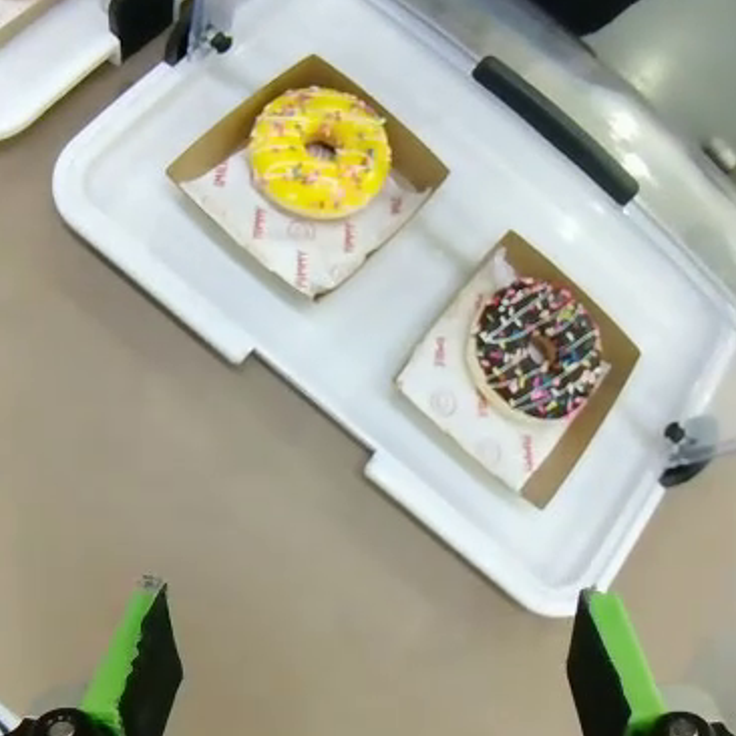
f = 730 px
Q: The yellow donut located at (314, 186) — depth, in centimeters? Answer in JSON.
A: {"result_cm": 44.8}
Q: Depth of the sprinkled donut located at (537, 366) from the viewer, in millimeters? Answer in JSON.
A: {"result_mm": 451}
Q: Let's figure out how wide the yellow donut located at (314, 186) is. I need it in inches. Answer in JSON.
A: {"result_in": 3.6}
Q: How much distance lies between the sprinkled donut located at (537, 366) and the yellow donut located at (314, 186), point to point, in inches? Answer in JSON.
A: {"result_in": 7.2}
